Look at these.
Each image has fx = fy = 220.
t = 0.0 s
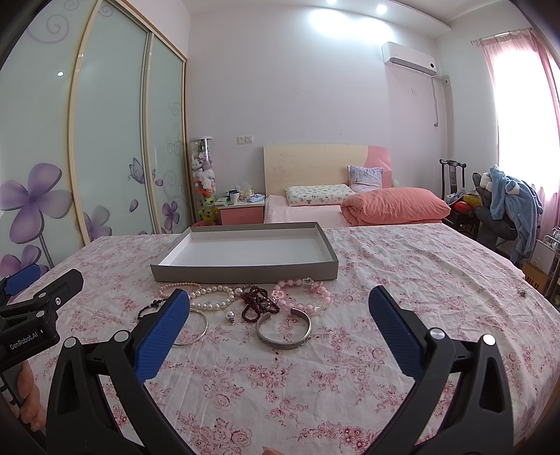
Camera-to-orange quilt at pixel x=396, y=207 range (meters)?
1.19 m
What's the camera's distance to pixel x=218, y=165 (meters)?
2.31 m
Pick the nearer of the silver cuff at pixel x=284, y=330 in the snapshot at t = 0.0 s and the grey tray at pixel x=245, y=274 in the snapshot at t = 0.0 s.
the silver cuff
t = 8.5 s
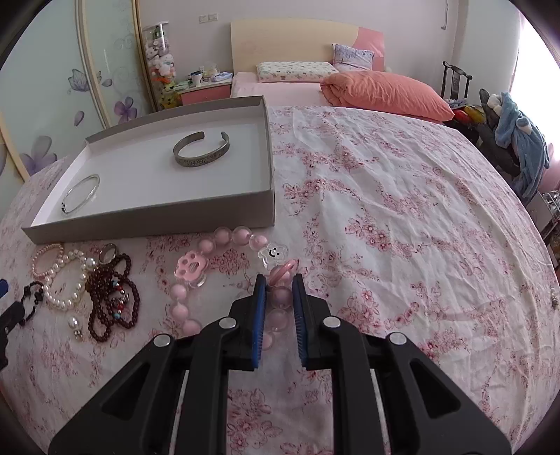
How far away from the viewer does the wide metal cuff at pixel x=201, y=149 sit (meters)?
0.23 m
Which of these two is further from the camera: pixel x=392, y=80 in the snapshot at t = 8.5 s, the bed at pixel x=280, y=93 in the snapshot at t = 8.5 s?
the bed at pixel x=280, y=93 in the snapshot at t = 8.5 s
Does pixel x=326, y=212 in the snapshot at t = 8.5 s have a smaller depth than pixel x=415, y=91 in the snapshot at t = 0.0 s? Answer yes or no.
yes
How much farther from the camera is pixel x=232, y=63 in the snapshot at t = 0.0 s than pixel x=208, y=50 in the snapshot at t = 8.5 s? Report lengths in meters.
0.51 m
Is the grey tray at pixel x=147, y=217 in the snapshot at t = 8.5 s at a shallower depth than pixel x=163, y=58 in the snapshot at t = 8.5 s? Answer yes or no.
yes
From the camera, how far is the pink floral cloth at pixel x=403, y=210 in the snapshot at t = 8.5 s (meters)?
0.17 m
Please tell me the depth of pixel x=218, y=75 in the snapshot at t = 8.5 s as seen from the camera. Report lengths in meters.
1.52 m
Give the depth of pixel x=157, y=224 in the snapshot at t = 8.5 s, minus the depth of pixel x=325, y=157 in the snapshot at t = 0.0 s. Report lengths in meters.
-2.11 m
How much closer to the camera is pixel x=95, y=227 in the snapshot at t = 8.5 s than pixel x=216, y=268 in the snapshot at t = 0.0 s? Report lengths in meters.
0.20 m
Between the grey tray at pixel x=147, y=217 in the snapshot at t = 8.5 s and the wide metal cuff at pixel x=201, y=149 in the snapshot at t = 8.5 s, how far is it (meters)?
0.13 m
